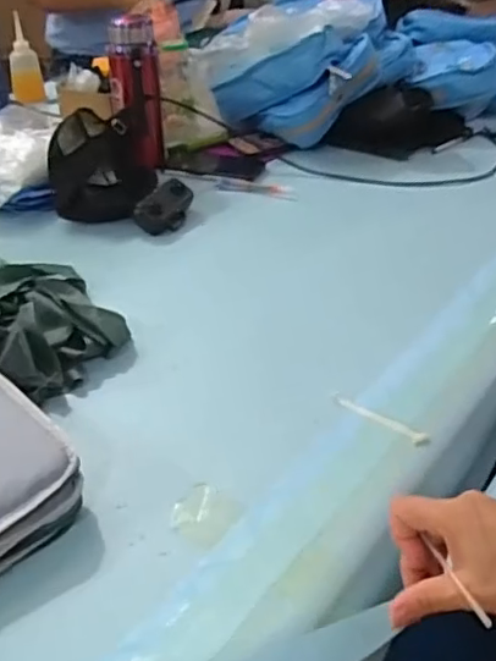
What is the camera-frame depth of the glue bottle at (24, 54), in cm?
144.6
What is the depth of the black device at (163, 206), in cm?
101.4
